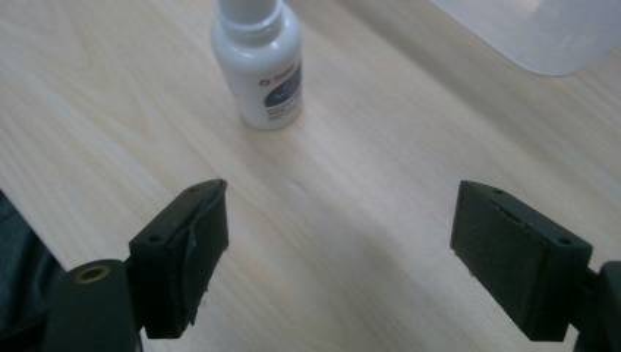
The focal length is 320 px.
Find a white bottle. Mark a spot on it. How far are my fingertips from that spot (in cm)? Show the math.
Where the fingertips would meet: at (335, 194), depth ≈ 11.2 cm
White bottle: at (255, 31), depth ≈ 9.3 cm
Forward = object depth − fingertip depth = 9.3 − 11.2 = -1.9 cm
Right of the fingertips ≈ -2.5 cm
Down from the fingertips ≈ -4.9 cm
Total distance = √(forward² + right² + down²) = √((-1.9)² + (-2.5)² + (-4.9)²) = 5.8 cm
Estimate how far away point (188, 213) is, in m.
0.073
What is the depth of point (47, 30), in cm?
16.1
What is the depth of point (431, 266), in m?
0.135
